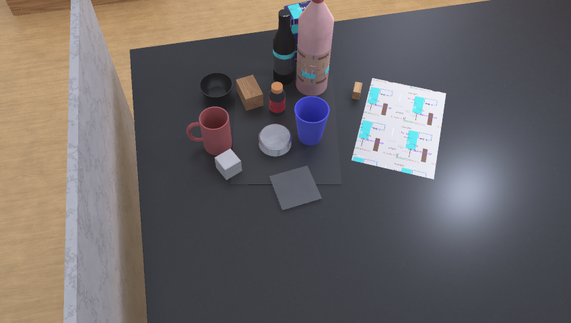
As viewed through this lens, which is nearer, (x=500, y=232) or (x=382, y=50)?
(x=500, y=232)

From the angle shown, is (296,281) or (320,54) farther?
(320,54)

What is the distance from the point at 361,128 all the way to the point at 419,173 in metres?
0.196

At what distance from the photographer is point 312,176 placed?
1329mm

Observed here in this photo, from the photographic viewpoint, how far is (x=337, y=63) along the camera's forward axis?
5.109 ft

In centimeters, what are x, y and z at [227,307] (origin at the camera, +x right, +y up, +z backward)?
(-12.4, -31.3, -114.6)

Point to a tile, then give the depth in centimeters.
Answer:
[295,188], 130.9 centimeters

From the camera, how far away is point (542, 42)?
161.5cm

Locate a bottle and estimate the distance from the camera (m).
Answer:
(277, 99), 1.384 m

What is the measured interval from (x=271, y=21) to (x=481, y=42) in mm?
1465

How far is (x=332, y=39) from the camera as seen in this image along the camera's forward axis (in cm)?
161.4

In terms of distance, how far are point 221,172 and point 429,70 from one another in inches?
26.86

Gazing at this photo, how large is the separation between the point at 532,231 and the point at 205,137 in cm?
81.2

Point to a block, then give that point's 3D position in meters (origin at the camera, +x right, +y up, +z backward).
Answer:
(357,90), at (0.196, 0.195, -1.461)

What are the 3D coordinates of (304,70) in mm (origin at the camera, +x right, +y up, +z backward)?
(49, 241, -1410)

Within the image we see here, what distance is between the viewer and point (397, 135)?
4.628ft

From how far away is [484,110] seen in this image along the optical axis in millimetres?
1463

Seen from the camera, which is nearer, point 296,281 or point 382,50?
point 296,281

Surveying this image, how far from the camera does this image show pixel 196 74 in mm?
1527

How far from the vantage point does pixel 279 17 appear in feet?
4.369
